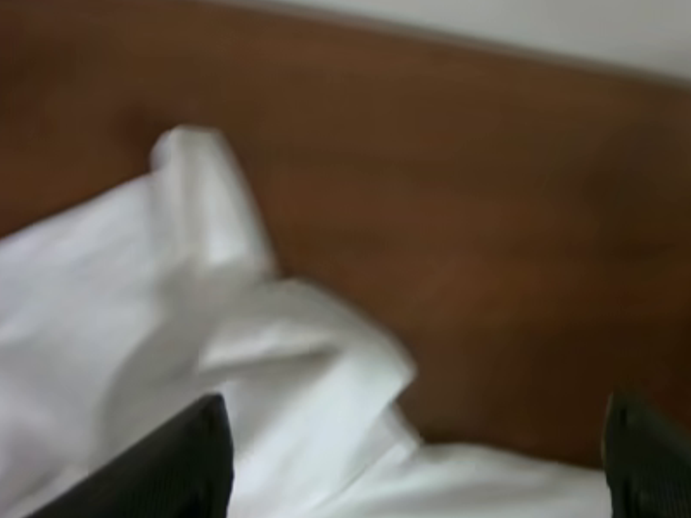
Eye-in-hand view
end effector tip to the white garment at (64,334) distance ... 16.2 centimetres.
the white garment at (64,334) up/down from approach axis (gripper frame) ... Down: 5.0 centimetres.
